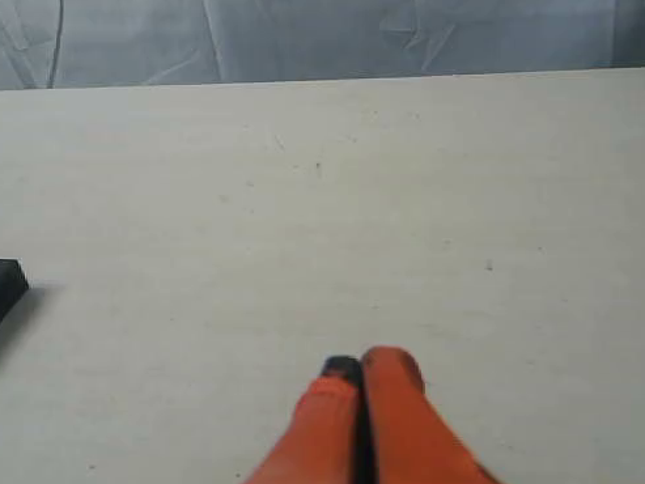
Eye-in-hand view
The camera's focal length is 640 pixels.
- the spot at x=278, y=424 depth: 325 mm
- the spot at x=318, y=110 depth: 607 mm
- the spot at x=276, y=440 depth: 317 mm
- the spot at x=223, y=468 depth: 308 mm
